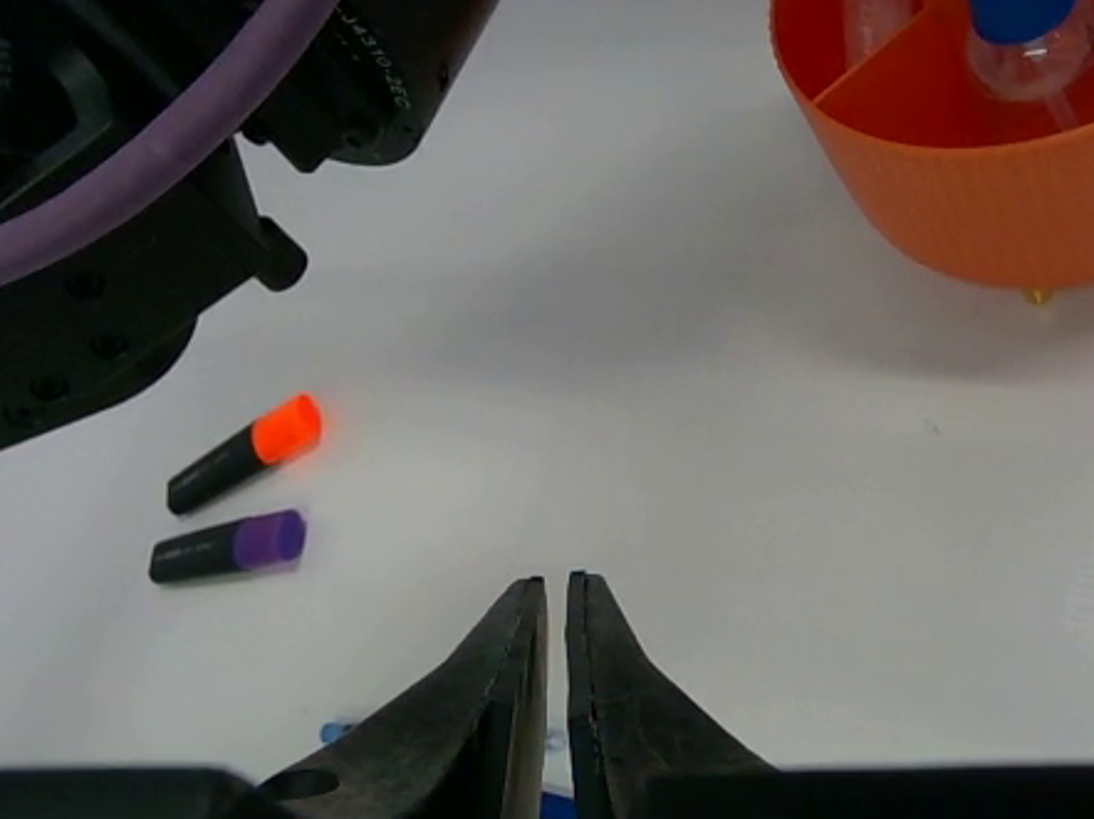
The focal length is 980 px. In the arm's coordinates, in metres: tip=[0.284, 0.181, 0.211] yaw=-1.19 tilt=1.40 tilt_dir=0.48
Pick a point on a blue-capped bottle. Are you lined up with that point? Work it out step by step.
Blue-capped bottle: at (1035, 43)
Spot straight below the gripper: (904, 790)
Offset right in the picture ~ 0.089 m
Offset up in the picture ~ 0.151 m
Picture right, in the arm's axes = (cos(yaw), sin(yaw)) = (cos(-1.19), sin(-1.19)) = (0.372, -0.928)
Picture up, in the arm's axes = (-sin(yaw), cos(yaw)) = (0.928, 0.372)
Move = offset right * picture right + offset up * picture up = 0.089 * (0.372, -0.928) + 0.151 * (0.928, 0.372) = (0.173, -0.026) m
Goal = tip + move = (0.284, 0.181) + (0.173, -0.026) = (0.457, 0.155) m
Length of the move = sqrt(0.173**2 + (-0.026)**2) = 0.175 m
Lined up (within 0.02 m)? 0.175 >= 0.02, so no
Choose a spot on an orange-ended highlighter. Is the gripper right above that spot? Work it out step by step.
Orange-ended highlighter: at (275, 439)
Spot straight below the gripper: (904, 790)
Offset right in the picture ~ -0.273 m
Offset up in the picture ~ 0.195 m
Picture right, in the arm's axes = (cos(yaw), sin(yaw)) = (cos(-1.19), sin(-1.19)) = (0.372, -0.928)
Picture up, in the arm's axes = (-sin(yaw), cos(yaw)) = (0.928, 0.372)
Move = offset right * picture right + offset up * picture up = -0.273 * (0.372, -0.928) + 0.195 * (0.928, 0.372) = (0.079, 0.326) m
Goal = tip + move = (0.284, 0.181) + (0.079, 0.326) = (0.363, 0.507) m
Length of the move = sqrt(0.079**2 + 0.326**2) = 0.335 m
Lined up (within 0.02 m)? 0.335 >= 0.02, so no
